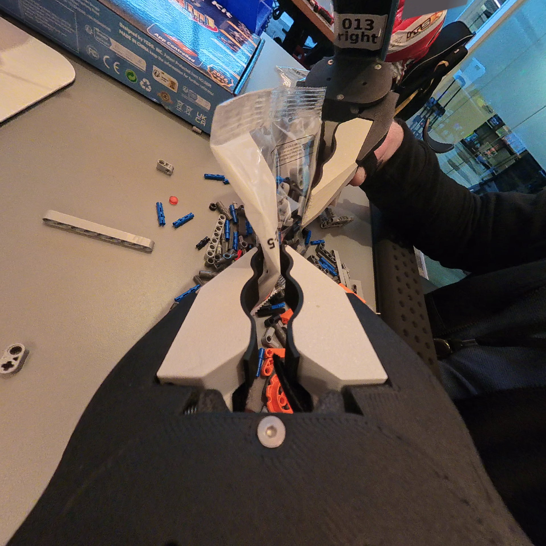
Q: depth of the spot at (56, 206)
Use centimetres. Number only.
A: 17.4
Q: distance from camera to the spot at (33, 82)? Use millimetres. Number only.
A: 202
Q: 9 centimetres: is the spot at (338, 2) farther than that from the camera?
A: Yes
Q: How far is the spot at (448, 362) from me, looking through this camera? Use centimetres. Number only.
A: 32.7
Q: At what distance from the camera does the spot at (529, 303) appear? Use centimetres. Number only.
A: 28.1
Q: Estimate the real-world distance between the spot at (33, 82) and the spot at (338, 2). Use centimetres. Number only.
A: 26.1
